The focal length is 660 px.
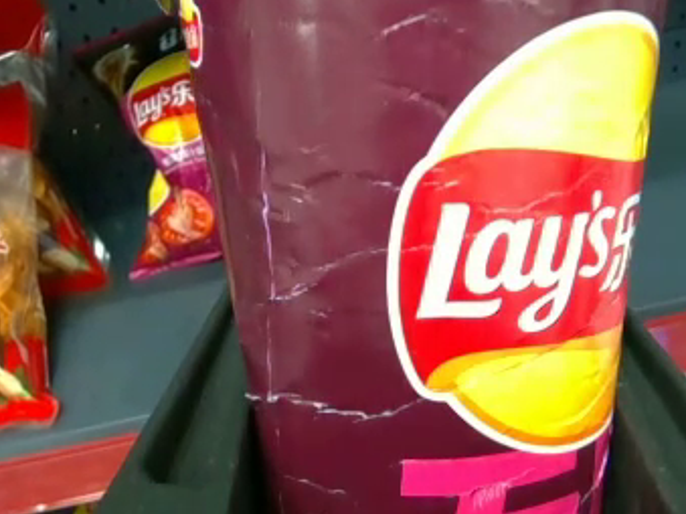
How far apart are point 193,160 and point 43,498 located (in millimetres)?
253

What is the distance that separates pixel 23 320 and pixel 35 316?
12 millimetres

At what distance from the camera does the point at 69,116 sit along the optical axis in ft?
1.952

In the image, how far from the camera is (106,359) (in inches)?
18.21

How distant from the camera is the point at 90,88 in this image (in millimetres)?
579

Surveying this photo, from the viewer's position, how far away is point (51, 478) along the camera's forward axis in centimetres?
40.2

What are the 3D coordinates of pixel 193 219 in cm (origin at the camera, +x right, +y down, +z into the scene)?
(-11.4, -2.8, 51.1)

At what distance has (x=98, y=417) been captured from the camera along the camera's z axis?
0.411 meters

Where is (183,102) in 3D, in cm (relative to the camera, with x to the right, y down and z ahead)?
(-11.7, -11.3, 49.6)

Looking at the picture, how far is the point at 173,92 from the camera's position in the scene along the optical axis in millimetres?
502

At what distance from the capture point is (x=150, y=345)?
1.519 ft

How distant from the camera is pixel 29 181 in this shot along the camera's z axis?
0.499m

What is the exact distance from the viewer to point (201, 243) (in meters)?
0.519

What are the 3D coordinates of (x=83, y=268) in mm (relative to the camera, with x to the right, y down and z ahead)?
(-212, 10, 545)
